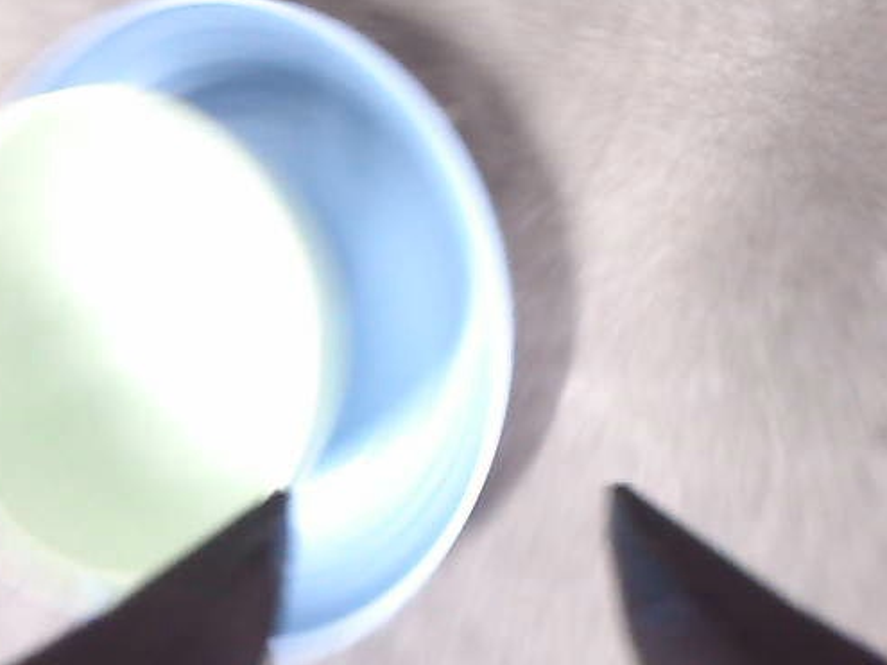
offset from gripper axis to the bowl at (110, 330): Left by 10.6 cm; down by 2.4 cm
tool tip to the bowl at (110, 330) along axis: 13.2 cm
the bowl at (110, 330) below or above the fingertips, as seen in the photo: Above
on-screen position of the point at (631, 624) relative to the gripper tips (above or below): Below
